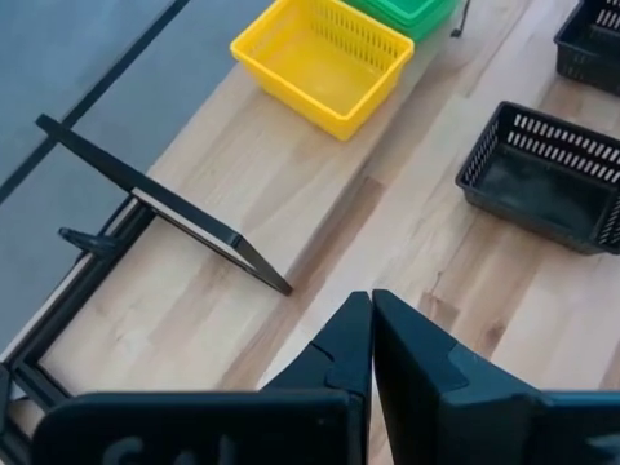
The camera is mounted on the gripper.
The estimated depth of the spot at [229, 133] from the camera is 48 cm.
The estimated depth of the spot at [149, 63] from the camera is 188 cm.
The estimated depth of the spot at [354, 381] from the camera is 6 cm.
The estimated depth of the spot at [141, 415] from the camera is 4 cm.
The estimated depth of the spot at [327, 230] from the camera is 47 cm.
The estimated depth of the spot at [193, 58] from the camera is 184 cm.
